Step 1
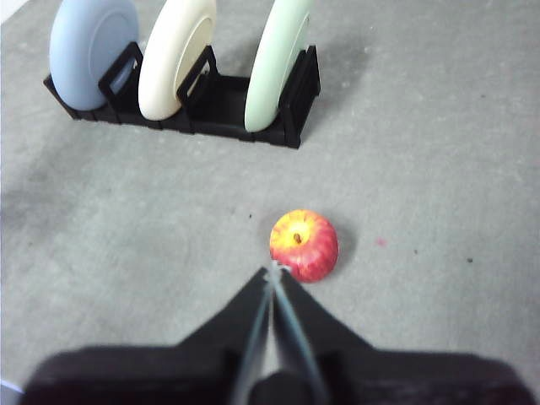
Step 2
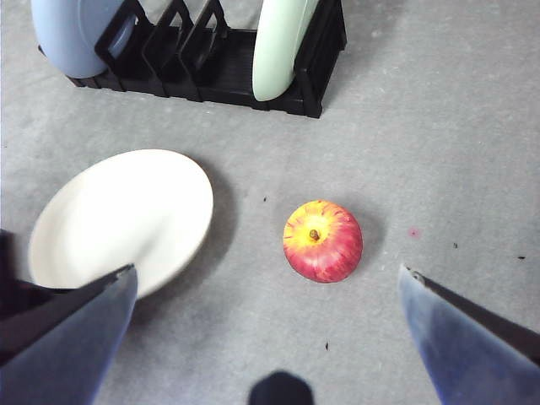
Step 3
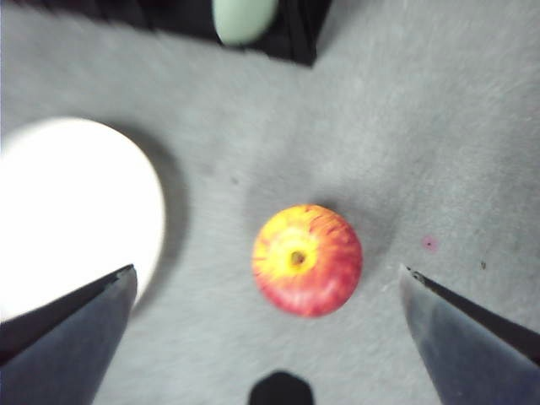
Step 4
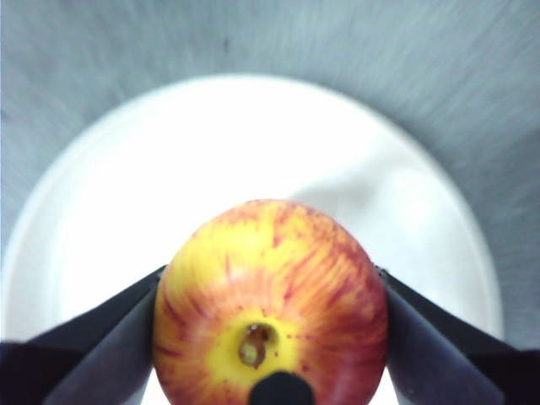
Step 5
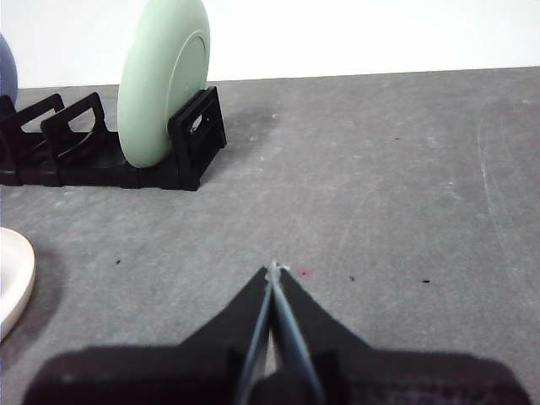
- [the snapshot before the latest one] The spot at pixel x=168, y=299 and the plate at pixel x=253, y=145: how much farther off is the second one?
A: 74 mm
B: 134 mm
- A
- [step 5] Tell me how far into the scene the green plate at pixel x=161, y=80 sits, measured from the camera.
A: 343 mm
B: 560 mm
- A
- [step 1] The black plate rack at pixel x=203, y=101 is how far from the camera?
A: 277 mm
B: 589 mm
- B
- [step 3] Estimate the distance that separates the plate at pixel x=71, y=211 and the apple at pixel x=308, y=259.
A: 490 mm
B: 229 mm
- B
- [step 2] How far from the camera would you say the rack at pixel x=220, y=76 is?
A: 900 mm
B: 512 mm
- B
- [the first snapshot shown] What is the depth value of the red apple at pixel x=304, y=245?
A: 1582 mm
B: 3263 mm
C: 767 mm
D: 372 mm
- D
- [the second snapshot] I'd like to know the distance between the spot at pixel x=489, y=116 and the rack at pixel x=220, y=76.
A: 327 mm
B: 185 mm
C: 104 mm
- A
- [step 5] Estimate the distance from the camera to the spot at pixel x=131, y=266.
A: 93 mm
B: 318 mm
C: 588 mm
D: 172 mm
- B
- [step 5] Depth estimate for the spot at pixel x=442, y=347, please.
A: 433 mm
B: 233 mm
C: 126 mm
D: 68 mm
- B
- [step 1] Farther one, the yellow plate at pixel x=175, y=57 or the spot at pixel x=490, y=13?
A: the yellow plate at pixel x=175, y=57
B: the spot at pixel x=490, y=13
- B
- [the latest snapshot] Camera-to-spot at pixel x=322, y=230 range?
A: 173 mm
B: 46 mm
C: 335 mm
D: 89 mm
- C
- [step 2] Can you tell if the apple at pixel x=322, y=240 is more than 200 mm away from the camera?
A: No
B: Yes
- B
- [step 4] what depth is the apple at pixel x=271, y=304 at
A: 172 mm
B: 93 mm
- B
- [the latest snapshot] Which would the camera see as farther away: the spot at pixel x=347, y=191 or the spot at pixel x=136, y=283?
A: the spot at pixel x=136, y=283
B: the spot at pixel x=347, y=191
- B
